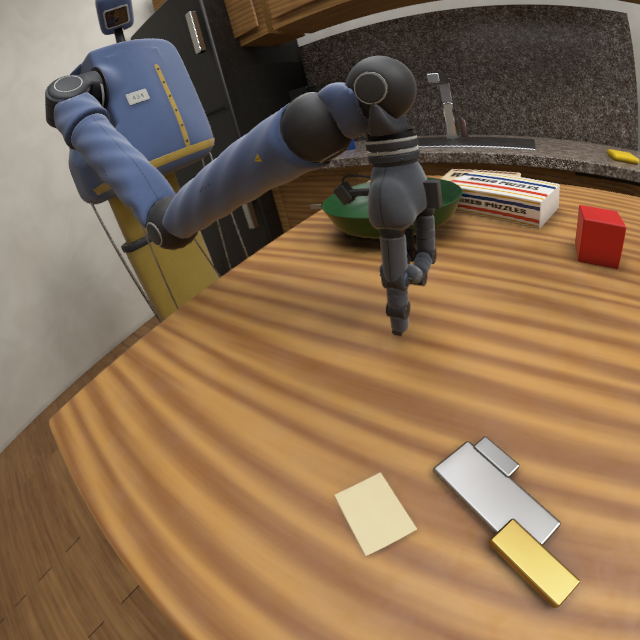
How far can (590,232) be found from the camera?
0.441m

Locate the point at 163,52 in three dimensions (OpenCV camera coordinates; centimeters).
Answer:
(-50.6, -86.4, 73.0)

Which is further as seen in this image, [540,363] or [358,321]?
[358,321]

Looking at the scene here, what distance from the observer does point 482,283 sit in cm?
50.5

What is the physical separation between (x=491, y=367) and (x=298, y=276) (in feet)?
1.389

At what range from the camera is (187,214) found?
524mm

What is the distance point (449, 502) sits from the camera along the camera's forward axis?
248 mm

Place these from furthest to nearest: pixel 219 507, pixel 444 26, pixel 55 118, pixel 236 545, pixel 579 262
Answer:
pixel 444 26 → pixel 55 118 → pixel 579 262 → pixel 219 507 → pixel 236 545

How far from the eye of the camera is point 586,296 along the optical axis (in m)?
0.410

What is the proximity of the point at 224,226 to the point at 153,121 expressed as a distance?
1984mm

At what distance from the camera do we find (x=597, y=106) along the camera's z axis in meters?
1.289

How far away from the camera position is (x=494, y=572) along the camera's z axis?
0.183 metres

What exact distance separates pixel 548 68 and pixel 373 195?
2.345 m

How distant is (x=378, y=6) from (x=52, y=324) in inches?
130.28

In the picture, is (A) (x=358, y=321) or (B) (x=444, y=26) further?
(B) (x=444, y=26)

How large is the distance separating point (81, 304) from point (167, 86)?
2.219 meters

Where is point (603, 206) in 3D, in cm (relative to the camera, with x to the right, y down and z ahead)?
(82.9, -33.2, 67.0)

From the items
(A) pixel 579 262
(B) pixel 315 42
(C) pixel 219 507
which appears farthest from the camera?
(B) pixel 315 42

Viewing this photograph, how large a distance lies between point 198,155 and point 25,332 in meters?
2.237

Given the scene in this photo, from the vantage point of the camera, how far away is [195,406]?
0.423 meters

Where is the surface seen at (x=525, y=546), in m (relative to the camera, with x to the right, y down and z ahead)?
(0.164, 0.181, 0.182)

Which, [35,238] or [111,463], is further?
[35,238]

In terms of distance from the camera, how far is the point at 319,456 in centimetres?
32.4
